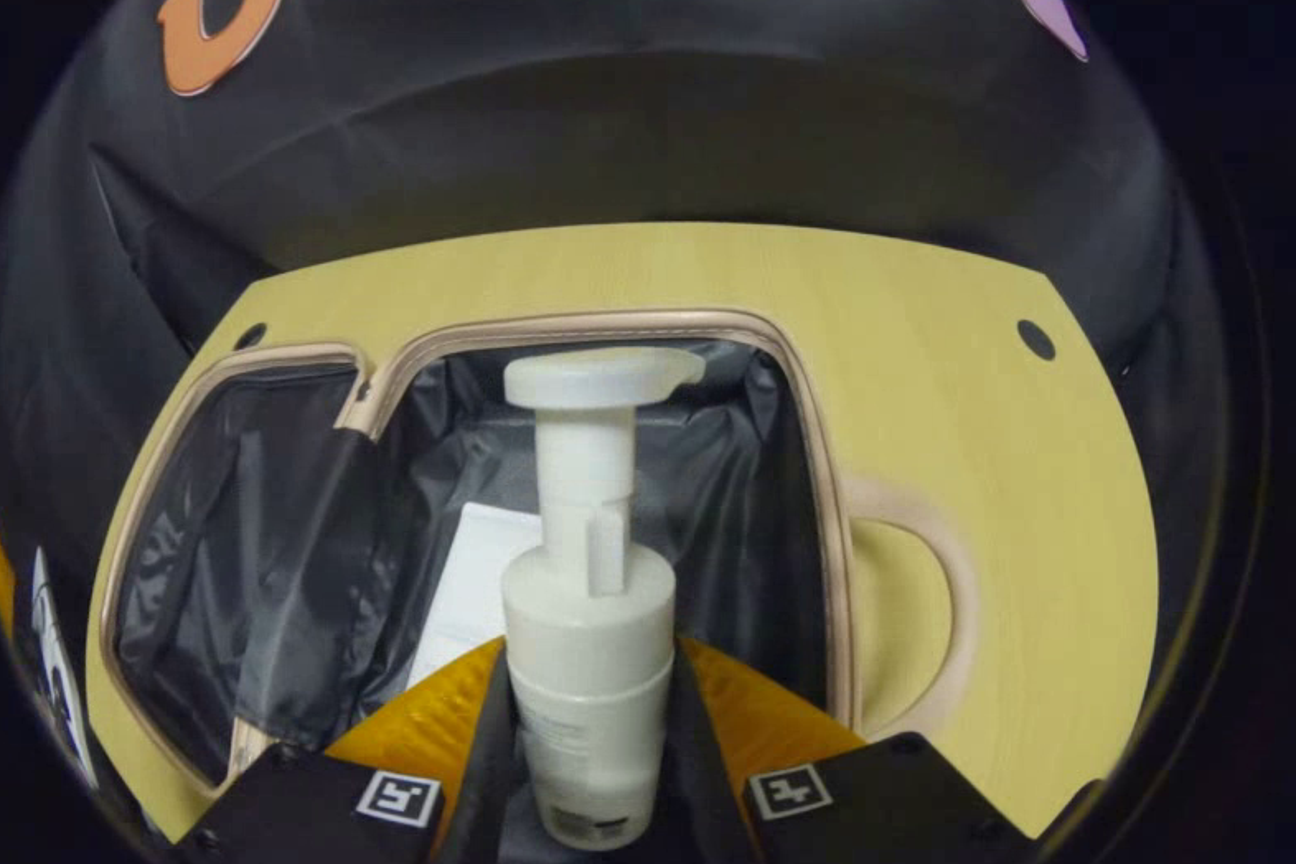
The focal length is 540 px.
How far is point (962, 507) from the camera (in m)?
0.280
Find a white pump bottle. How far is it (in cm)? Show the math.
Location: (592, 584)
Edges: (503, 597), (671, 599)
Size in pixels = √((671 − 503)² + (599 − 597)²) = 168 px
Physical size ≈ 3.3 cm
Depth = focal length × physical size ÷ size in pixels = 540 × 3.3 ÷ 168 = 10.6 cm
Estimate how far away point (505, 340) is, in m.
0.287
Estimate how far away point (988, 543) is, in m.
0.263
